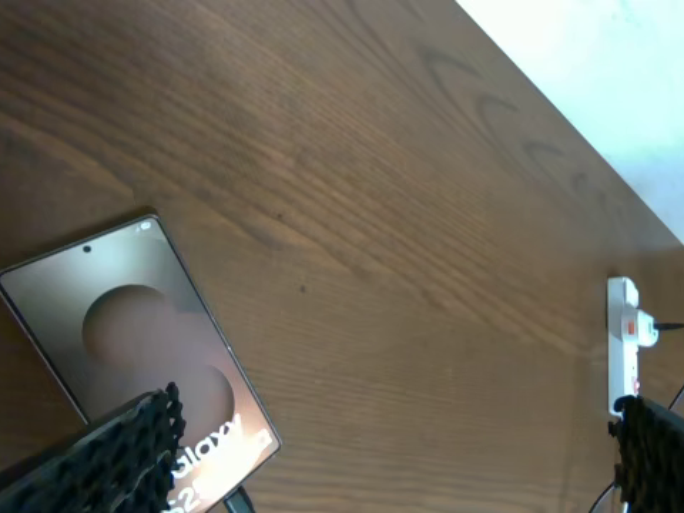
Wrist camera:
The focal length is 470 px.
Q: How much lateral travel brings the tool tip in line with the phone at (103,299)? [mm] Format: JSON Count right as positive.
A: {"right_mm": -154}
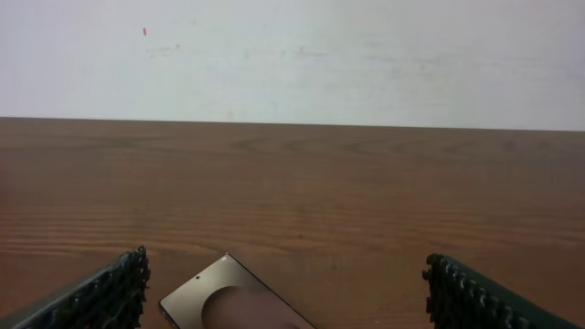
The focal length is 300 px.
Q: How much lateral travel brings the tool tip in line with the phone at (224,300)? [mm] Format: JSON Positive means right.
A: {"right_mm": -60}
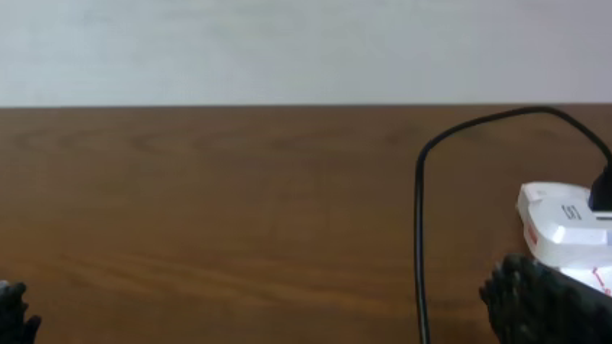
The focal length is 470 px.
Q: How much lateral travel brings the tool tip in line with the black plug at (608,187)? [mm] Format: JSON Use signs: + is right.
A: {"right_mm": 261}
